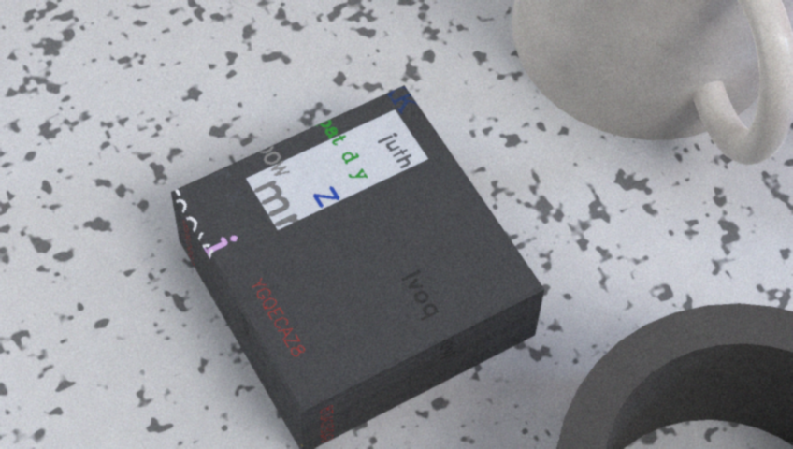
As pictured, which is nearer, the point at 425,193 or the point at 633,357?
the point at 633,357

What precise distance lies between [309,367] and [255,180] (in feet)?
0.20

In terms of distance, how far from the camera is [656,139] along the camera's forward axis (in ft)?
1.75

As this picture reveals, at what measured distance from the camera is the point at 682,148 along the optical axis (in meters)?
0.53

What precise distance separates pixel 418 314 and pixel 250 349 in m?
0.05

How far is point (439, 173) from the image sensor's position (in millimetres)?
490

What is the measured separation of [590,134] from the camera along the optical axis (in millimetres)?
533

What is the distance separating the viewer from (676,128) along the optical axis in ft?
1.73

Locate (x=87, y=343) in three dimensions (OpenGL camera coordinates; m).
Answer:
(-0.088, -0.034, -0.494)

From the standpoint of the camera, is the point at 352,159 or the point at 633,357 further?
the point at 352,159

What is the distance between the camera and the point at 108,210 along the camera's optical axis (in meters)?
0.52

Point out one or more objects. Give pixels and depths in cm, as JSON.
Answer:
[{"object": "box", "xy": [356, 266], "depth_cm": 47.5}]

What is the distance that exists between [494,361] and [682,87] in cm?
9.8

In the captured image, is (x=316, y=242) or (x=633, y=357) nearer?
(x=633, y=357)

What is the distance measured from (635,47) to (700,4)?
27 millimetres

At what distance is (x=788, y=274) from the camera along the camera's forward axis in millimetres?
510

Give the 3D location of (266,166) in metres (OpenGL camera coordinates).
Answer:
(-0.036, 0.016, -0.490)

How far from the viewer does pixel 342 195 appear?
0.49m
